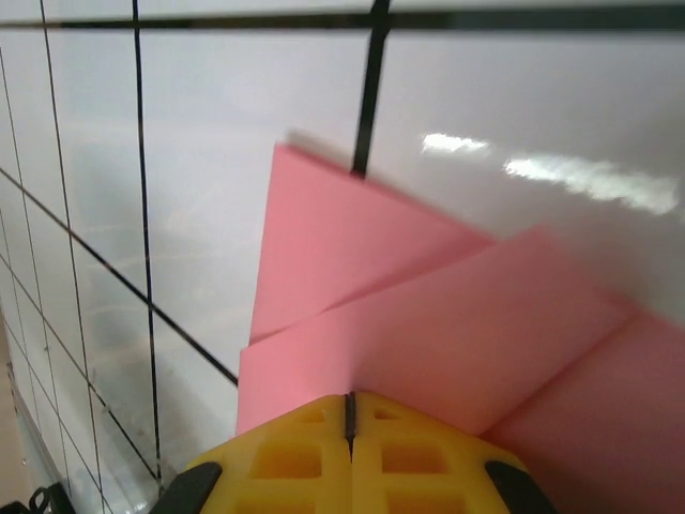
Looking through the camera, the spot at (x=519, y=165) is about 6cm away.
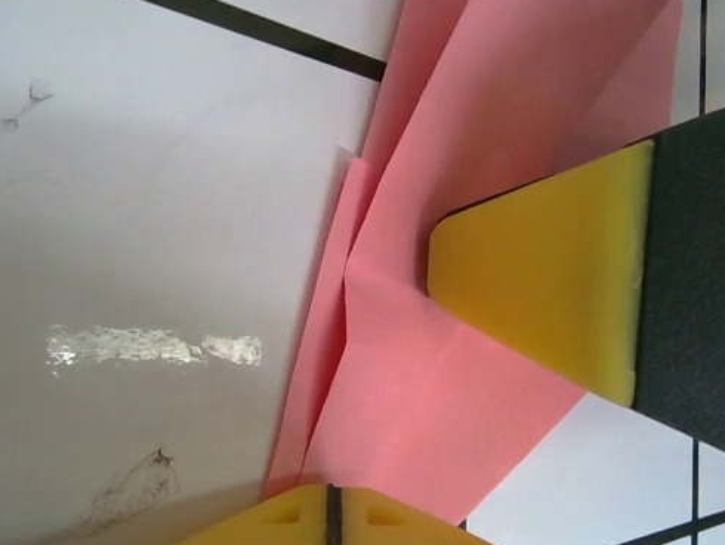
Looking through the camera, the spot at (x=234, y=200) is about 9cm away.
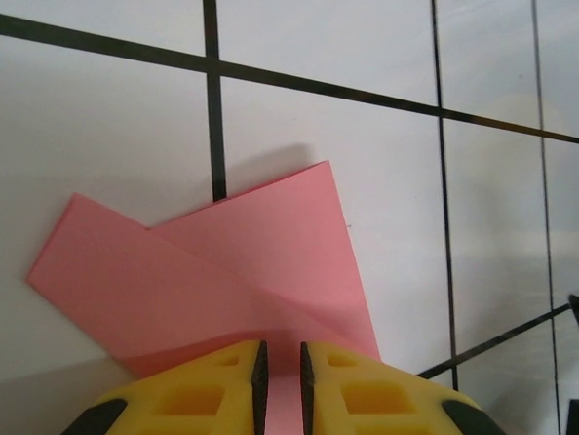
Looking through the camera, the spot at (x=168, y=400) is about 7cm away.
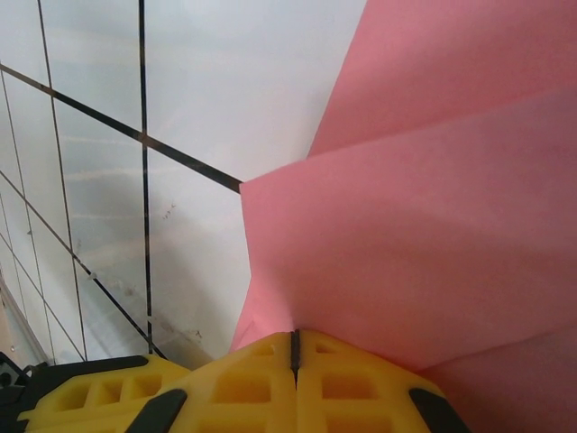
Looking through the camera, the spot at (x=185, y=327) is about 14cm away.
